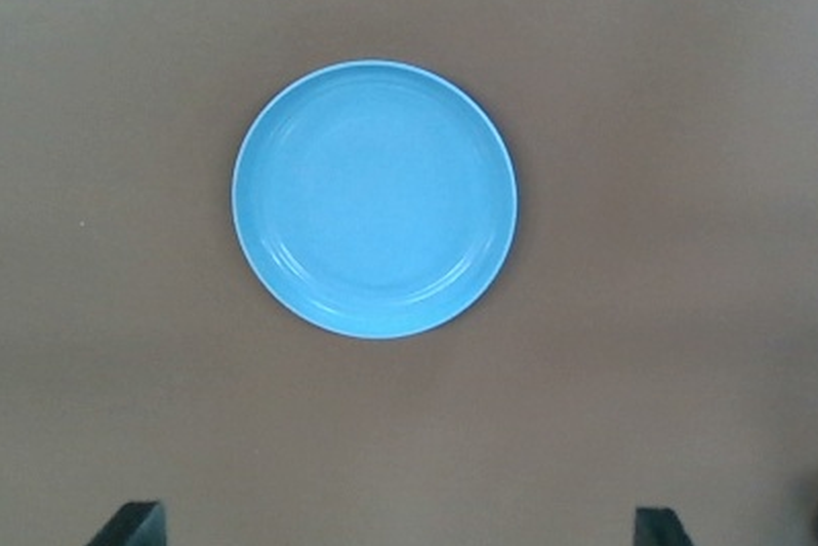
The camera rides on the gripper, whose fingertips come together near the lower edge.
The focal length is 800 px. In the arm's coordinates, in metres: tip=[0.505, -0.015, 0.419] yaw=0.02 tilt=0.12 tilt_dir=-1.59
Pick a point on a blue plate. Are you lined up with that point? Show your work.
Blue plate: pixel (376, 202)
Where the gripper would land: (441, 183)
Offset right in the picture: about -0.047 m
Offset up in the picture: about -0.013 m
Picture right, in the arm's axes = (cos(yaw), sin(yaw)) = (cos(0.02), sin(0.02)) = (1.000, 0.020)
Picture up, in the arm's axes = (-sin(yaw), cos(yaw)) = (-0.020, 1.000)
Move = offset right * picture right + offset up * picture up = -0.047 * (1.000, 0.020) + (-0.013) * (-0.020, 1.000) = (-0.047, -0.014) m
New position = tip + move = (0.505, -0.015) + (-0.047, -0.014) = (0.458, -0.029) m
Length of the move = sqrt((-0.047)^2 + (-0.014)^2) = 0.049 m
Lined up (within 0.02 m)? 0.049 >= 0.02, so no
